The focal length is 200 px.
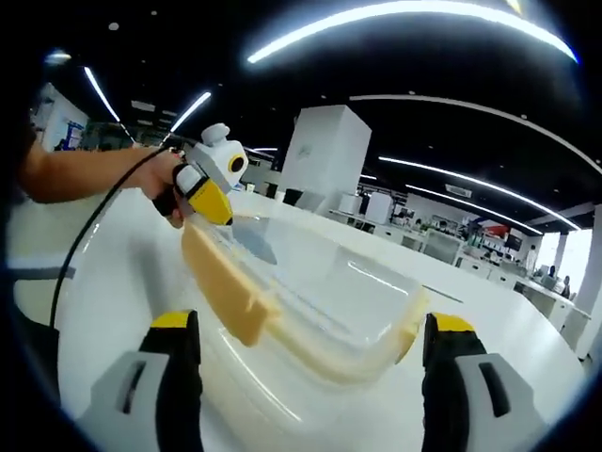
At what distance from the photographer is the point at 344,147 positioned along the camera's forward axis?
3195mm

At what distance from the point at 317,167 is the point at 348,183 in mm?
695

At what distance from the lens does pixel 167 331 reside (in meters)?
0.065

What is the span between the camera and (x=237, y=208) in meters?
0.751

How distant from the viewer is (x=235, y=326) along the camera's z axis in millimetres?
69

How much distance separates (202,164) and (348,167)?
3457 mm

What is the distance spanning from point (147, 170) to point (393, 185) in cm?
567.5

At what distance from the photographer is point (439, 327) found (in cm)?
7.5

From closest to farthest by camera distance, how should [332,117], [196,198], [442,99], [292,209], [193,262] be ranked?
[193,262]
[196,198]
[292,209]
[442,99]
[332,117]

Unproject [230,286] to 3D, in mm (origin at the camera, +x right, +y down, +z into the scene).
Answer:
(-35, 25, 78)

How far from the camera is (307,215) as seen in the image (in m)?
1.164

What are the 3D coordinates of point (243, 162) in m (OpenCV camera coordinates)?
(-0.094, -0.092, 0.251)

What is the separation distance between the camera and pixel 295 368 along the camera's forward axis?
0.407 ft

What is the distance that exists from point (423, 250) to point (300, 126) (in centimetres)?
311.1

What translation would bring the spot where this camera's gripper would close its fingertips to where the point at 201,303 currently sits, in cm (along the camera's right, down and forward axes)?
(-11.9, 1.8, 3.6)

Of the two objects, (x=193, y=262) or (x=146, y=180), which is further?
(x=146, y=180)

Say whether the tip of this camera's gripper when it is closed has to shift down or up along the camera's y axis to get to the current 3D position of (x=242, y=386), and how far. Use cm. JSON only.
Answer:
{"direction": "down", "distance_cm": 4.7}

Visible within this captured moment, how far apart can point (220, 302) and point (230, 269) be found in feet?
0.054

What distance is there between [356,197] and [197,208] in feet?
9.468

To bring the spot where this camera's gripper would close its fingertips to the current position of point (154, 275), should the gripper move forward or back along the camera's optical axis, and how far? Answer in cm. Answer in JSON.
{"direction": "forward", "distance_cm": 4.2}

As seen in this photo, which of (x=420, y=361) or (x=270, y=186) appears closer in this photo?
(x=420, y=361)

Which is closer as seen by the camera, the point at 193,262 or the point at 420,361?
the point at 193,262

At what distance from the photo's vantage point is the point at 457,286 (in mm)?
446

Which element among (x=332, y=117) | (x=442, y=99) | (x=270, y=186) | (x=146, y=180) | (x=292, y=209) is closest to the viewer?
(x=146, y=180)

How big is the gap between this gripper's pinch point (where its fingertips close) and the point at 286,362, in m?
0.057

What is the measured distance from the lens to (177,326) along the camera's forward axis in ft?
0.239

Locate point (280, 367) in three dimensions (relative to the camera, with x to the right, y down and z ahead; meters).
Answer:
(-0.023, 0.104, 0.121)
